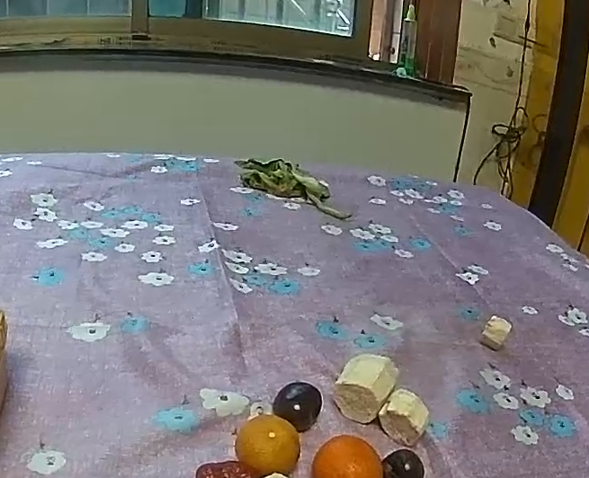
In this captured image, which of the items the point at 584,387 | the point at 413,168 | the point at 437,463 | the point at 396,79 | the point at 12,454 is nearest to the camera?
the point at 12,454

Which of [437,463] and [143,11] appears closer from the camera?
[437,463]

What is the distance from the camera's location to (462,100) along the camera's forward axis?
152.4 centimetres

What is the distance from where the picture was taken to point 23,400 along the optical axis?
269 mm

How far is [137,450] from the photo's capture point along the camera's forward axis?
0.831 feet

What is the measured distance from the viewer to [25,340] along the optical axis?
0.318m

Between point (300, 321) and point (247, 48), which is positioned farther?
point (247, 48)

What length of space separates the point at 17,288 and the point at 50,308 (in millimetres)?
42

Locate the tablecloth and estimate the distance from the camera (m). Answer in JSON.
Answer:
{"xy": [109, 277], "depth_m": 0.412}

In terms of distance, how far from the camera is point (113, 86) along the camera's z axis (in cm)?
126.2

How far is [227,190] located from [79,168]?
18.4 cm

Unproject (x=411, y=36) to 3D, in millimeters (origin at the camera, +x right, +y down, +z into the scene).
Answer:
(364, -576, 1497)

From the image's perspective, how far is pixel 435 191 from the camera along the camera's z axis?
80.0cm

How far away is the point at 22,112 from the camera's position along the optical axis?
3.969 ft

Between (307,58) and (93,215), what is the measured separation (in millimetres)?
1074

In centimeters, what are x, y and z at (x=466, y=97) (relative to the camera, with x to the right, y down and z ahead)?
(51.4, -41.2, 151.9)

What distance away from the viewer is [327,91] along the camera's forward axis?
1.421 m

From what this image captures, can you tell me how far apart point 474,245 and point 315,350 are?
0.342 meters
